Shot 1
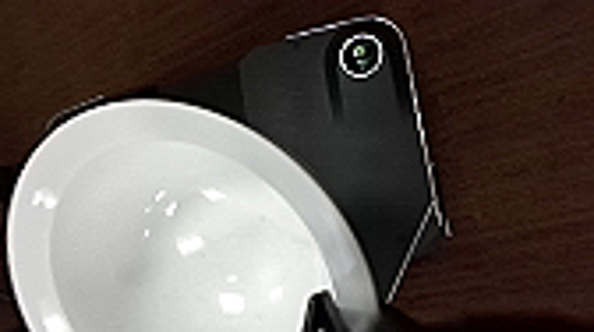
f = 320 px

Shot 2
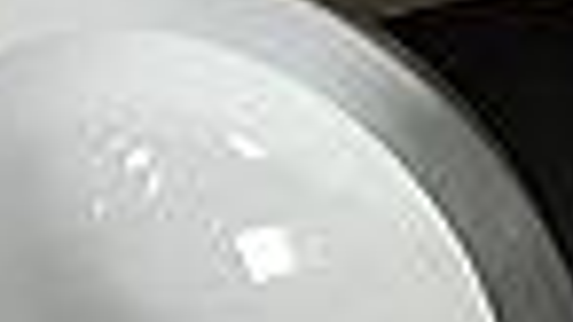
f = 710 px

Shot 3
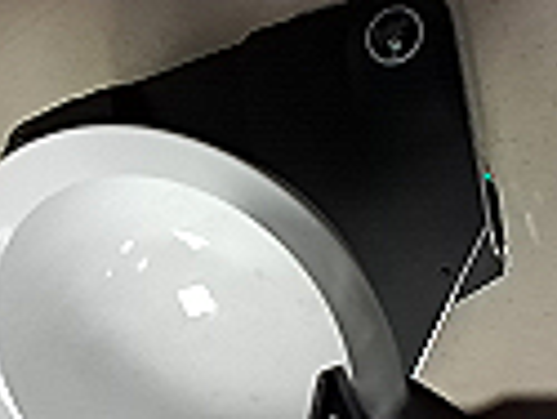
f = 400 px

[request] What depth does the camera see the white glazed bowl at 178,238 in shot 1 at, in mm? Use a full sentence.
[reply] The white glazed bowl at 178,238 in shot 1 is at a depth of 169 mm.
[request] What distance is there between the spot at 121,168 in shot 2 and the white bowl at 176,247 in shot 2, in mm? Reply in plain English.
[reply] Straight-line distance, the spot at 121,168 in shot 2 to the white bowl at 176,247 in shot 2: 24 mm.
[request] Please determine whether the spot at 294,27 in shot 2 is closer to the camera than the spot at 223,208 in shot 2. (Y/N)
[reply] Y.
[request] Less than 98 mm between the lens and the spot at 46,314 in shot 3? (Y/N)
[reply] N.
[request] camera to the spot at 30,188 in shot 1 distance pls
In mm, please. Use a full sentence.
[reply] The spot at 30,188 in shot 1 sits 152 mm from the camera.
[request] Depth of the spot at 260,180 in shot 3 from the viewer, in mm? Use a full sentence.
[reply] The camera is separated from the spot at 260,180 in shot 3 by 139 mm.
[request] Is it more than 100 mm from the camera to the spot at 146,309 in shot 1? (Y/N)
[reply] Y.
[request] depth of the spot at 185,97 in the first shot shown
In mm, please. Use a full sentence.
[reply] The distance between the lens and the spot at 185,97 in the first shot shown is 616 mm.
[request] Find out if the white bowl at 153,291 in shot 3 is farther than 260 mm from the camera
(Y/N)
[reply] N.
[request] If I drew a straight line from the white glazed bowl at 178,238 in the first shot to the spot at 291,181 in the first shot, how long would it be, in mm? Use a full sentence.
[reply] The white glazed bowl at 178,238 in the first shot and the spot at 291,181 in the first shot sit about 75 mm from each other.
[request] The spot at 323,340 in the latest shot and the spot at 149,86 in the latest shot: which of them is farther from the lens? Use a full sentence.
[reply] For the spot at 323,340 in the latest shot versus the spot at 149,86 in the latest shot, the deeper object is the spot at 149,86 in the latest shot.
